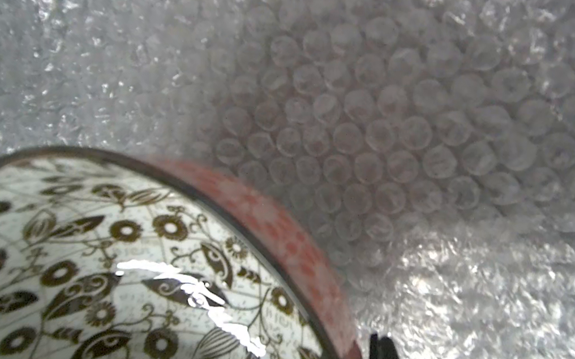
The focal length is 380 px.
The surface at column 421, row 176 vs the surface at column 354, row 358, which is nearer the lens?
The surface at column 354, row 358.
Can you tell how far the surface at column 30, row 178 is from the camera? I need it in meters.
0.108 metres.
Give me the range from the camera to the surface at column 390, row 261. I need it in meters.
0.127 metres.
